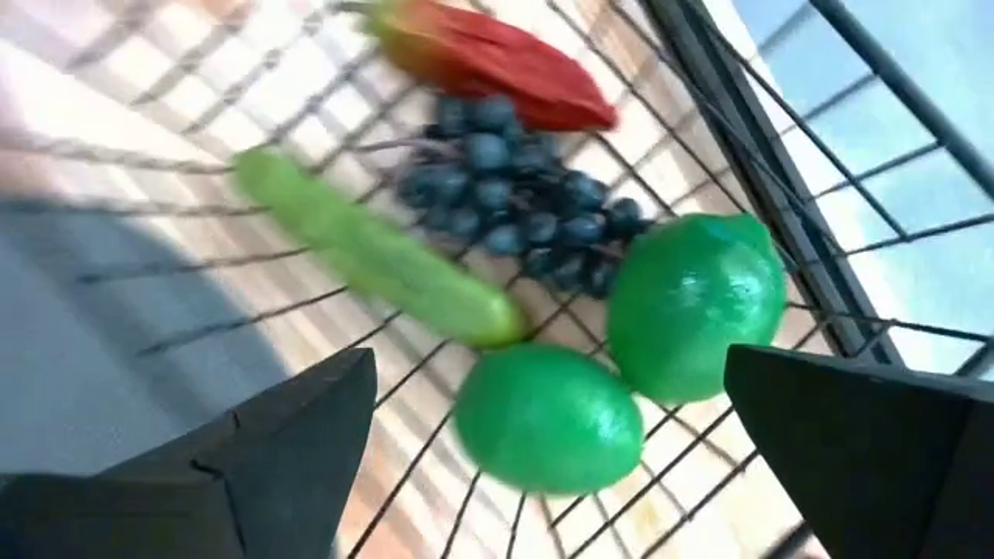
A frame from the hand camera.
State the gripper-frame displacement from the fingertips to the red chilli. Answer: Left by 12 mm, up by 64 mm, forward by 147 mm
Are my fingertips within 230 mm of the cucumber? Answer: Yes
